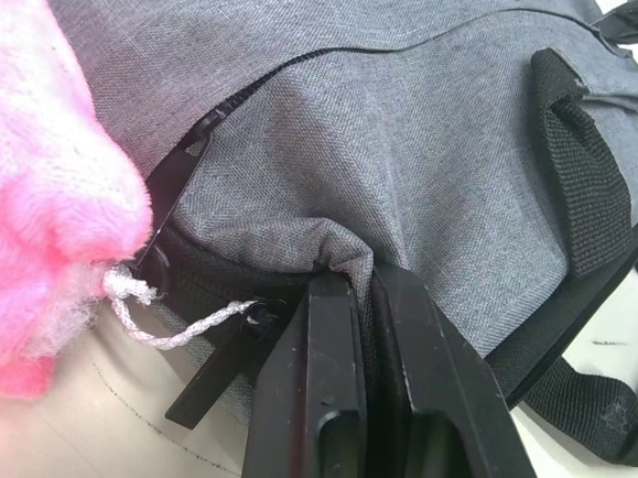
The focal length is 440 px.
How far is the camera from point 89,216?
0.210 feet

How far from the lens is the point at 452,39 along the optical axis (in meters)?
0.13

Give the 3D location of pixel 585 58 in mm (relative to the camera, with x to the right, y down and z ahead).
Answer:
(100, -68, 161)

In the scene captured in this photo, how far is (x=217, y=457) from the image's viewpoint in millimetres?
101

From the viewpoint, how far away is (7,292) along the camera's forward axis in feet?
0.22

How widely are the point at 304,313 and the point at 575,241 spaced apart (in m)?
0.08

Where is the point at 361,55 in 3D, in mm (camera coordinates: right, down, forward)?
(10, -44, 104)

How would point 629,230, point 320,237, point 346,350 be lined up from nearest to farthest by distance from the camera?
point 346,350
point 320,237
point 629,230

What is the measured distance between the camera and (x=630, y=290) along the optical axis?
8.03 inches

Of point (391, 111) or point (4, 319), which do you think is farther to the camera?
point (391, 111)

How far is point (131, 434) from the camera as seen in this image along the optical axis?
9.8 centimetres

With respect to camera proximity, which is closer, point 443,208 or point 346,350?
point 346,350

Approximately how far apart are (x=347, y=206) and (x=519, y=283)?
47 millimetres

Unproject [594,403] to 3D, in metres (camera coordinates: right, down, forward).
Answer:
(0.098, 0.059, 0.153)

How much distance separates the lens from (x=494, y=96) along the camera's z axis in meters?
0.12

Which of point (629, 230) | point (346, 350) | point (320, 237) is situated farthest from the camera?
point (629, 230)

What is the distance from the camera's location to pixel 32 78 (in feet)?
0.22

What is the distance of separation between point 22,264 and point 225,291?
38 mm

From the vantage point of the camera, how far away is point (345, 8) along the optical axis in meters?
0.10

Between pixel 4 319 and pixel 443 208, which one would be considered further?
pixel 443 208

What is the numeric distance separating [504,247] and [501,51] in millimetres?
68

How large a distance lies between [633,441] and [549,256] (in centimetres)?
9.3

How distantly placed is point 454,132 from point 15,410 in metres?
0.12
